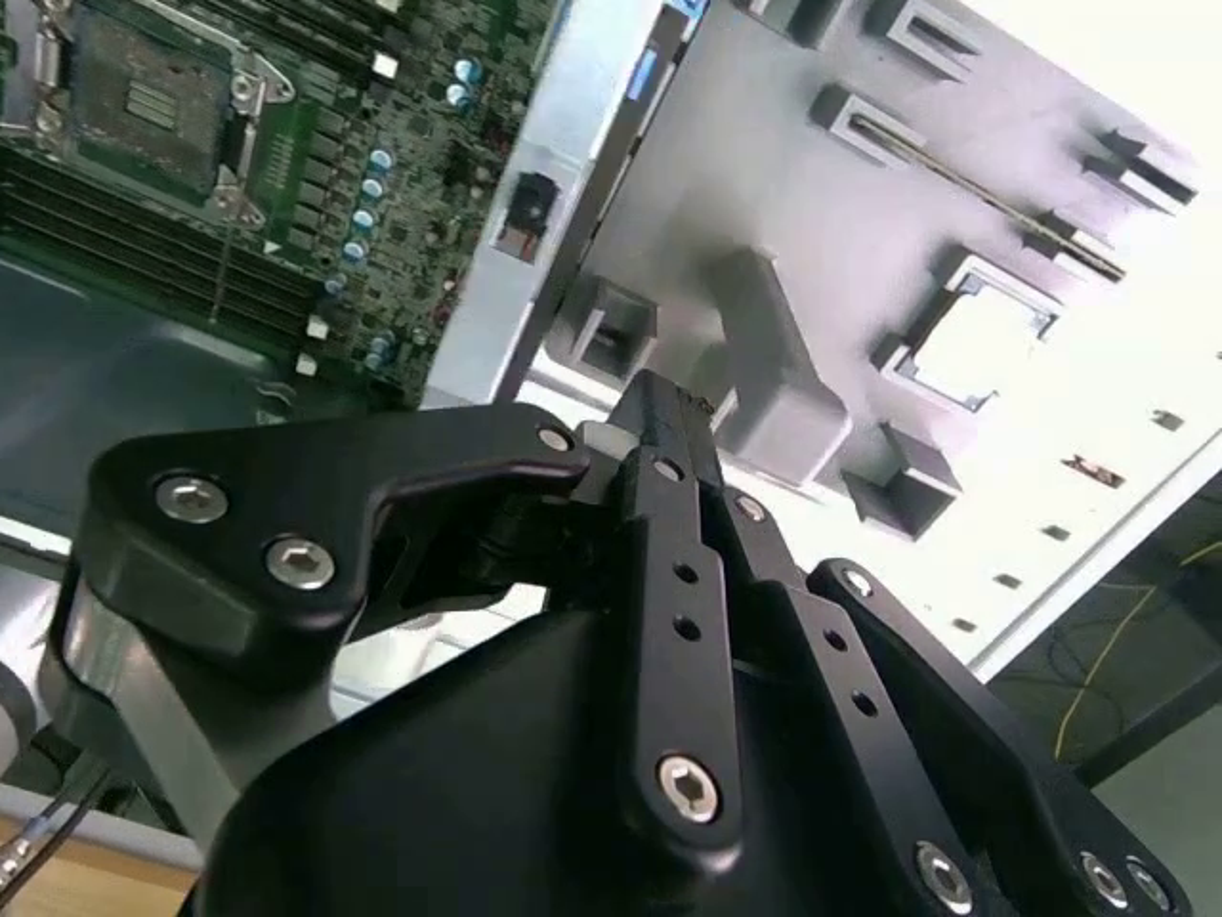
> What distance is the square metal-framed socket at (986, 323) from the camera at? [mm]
334 millimetres
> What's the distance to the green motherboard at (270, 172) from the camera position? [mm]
313 millimetres
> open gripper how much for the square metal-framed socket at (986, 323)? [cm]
6.4 centimetres
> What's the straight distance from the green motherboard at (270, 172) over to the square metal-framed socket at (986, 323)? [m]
0.315 metres
